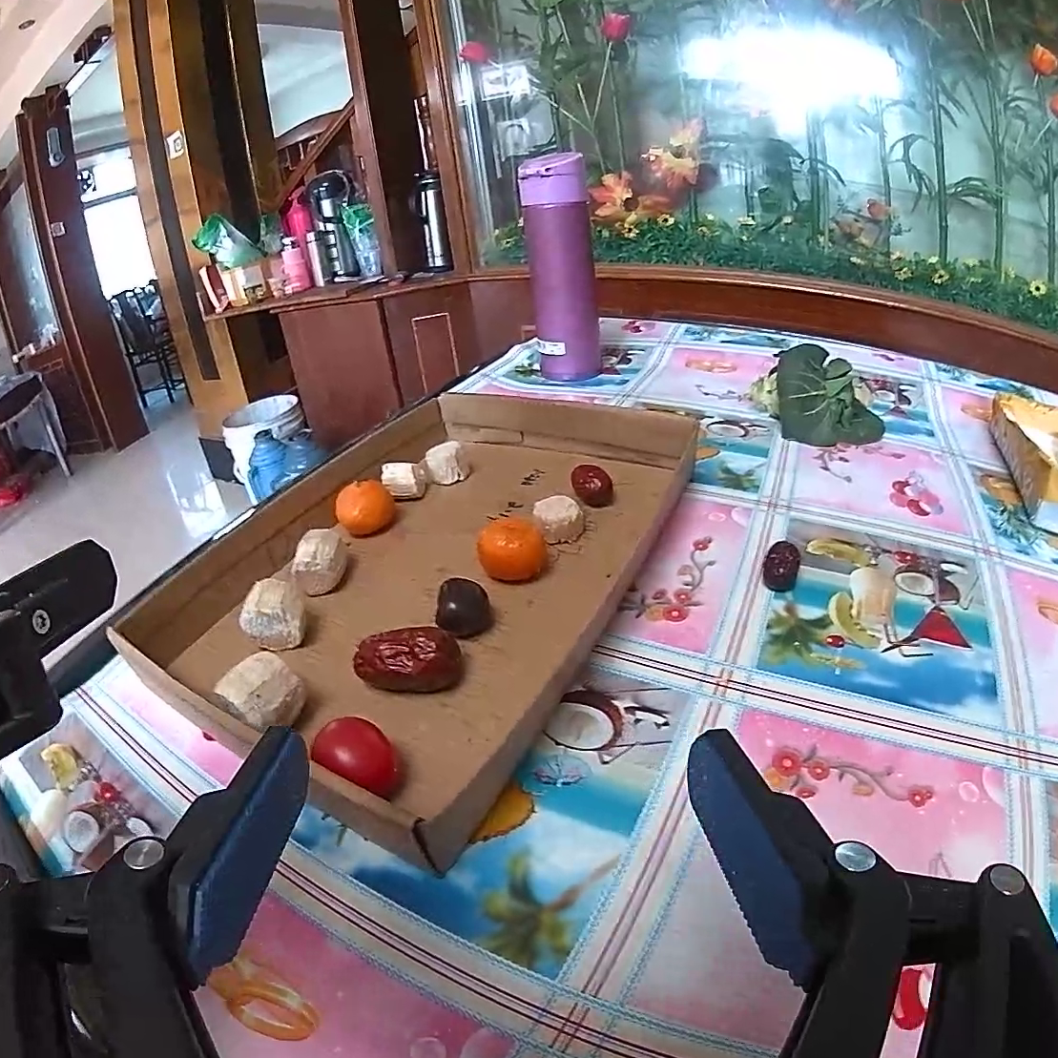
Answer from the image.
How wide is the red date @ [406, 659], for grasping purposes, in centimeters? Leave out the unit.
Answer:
2.6
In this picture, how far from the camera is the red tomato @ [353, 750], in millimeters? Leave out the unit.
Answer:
191
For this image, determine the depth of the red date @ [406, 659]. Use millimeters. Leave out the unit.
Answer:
229
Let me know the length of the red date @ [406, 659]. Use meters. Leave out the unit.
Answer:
0.046
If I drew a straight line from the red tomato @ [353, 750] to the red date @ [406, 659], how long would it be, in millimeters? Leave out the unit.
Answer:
48
